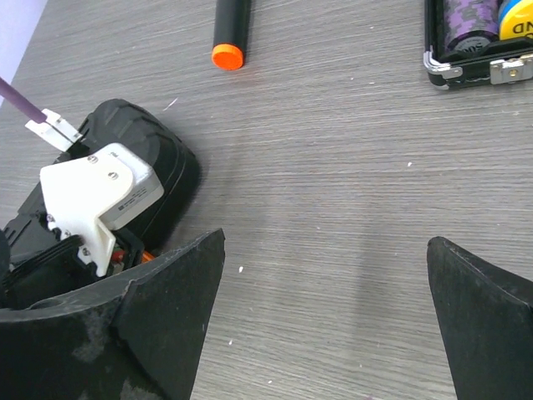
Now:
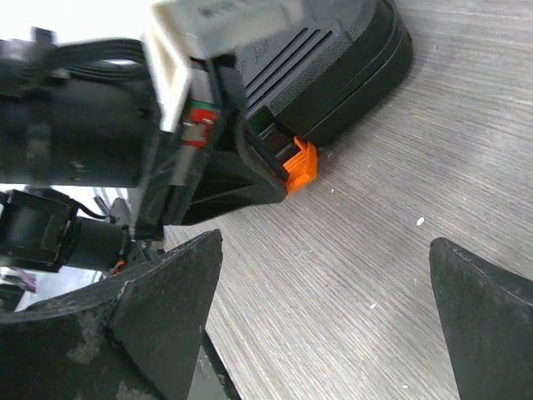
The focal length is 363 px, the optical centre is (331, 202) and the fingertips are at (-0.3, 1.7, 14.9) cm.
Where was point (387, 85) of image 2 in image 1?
[188, 189]
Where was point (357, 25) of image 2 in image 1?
[150, 157]
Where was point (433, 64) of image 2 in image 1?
[214, 167]
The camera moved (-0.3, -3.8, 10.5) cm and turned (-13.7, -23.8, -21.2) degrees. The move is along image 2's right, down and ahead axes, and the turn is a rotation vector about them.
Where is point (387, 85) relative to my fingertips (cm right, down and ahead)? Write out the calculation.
Same point in image 1: (188, 189)
Lens distortion: small, but the shift is too small to rely on once the turn is undone
Depth ≈ 26.4 cm
Right of the camera = (x - centre x) · depth / focal length = (387 - 331) · 26.4 / 363 = 4.1 cm
Down from the camera = (y - centre y) · depth / focal length = (85 - 202) · 26.4 / 363 = -8.5 cm
From the fingertips = (right, down, depth) - fingertips = (4.1, -8.5, 26.4) - (-0.3, 1.7, 14.9) = (4.4, -10.2, 11.5) cm
If I closed now, would that point be between the fingertips? no
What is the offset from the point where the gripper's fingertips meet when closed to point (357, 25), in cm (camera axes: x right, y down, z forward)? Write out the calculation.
Same point in image 1: (150, 157)
Lens distortion: small
With the camera's turn undone = (150, 157) rotated by (13.7, 23.8, 21.2) degrees = (348, 39)
Shift in y = 39 - 25 = 14 px
Pixels from centre = 39 - 202 = -163 px
Depth = (focal length · move down - pixels from centre · move ahead) / shift = (363 · (-3.8) - (-163) · 10.5) / 14 = (-1379.4 - (-1711.5)) / 14 = 332.1 / 14 = 23.7 cm
Right of the camera = (x - centre x) · depth / focal length = (357 - 331) · 23.7 / 363 = 1.7 cm
Down from the camera = (y - centre y) · depth / focal length = (25 - 202) · 23.7 / 363 = -11.6 cm
From the fingertips = (right, down, depth) - fingertips = (1.7, -11.6, 23.7) - (-0.3, 1.7, 14.9) = (2.0, -13.3, 8.8) cm
If I closed now, would that point be between the fingertips? no
